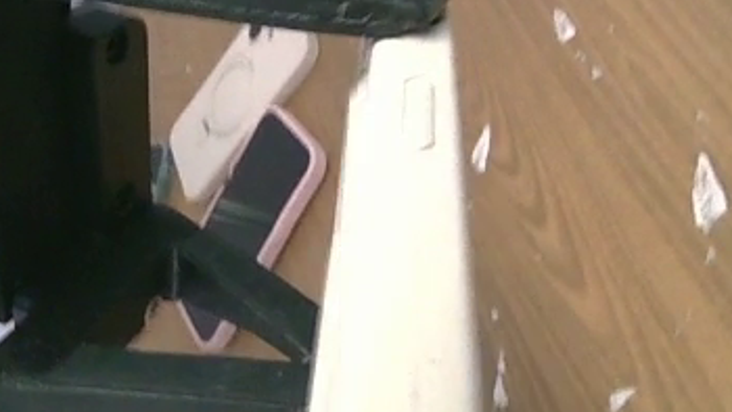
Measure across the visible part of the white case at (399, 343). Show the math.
Real span ~ 1.5 cm
Opposite edges: (317, 342), (478, 345)
Span in the image = sqrt((478 - 317)**2 + (345 - 342)**2) = 161 px
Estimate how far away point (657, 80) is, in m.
0.342
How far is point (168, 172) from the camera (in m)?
0.616
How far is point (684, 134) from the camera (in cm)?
32.9
